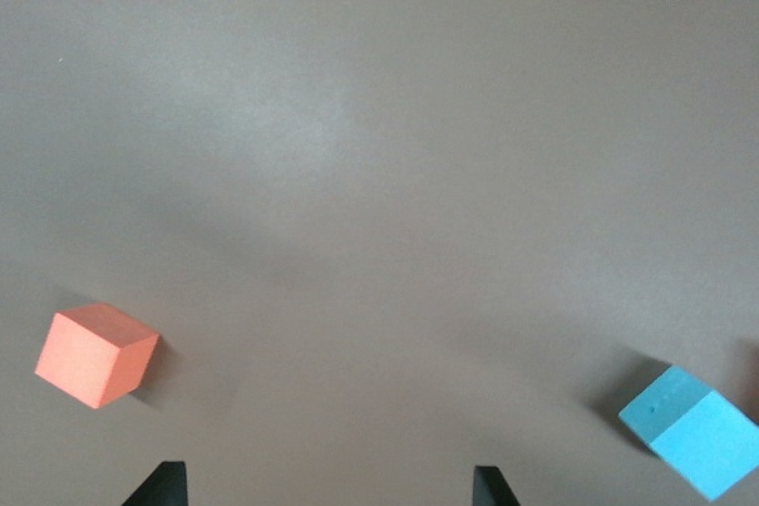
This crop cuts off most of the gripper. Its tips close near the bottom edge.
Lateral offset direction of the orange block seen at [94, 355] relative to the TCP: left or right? Left!
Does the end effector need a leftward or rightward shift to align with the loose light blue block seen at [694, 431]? Right!
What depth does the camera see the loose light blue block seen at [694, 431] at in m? 0.337 m or so.
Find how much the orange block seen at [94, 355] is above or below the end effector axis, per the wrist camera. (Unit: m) Shift 0.002 m up to line up.
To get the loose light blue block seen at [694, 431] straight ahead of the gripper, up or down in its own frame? Shift down.
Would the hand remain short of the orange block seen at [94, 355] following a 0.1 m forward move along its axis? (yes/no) yes
